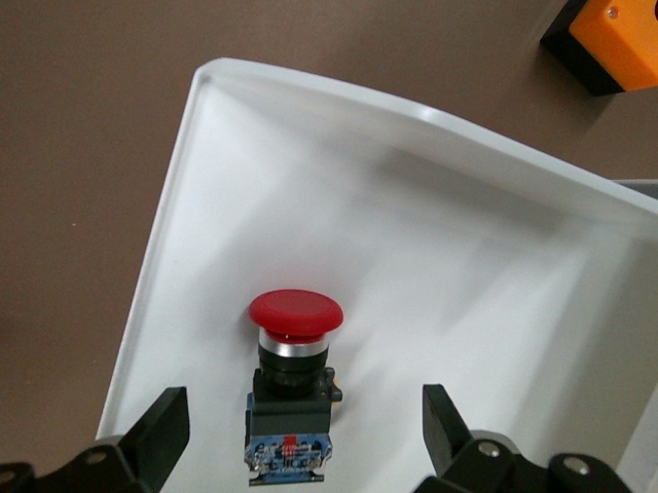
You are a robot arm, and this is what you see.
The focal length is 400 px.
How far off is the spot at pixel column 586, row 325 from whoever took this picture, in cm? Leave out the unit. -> 20
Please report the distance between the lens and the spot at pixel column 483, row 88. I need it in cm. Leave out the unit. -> 33
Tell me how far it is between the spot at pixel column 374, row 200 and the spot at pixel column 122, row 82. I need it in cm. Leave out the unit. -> 22
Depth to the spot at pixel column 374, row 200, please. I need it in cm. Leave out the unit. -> 18
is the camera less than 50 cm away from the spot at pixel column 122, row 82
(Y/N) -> Y
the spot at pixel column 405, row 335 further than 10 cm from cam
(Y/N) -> Y
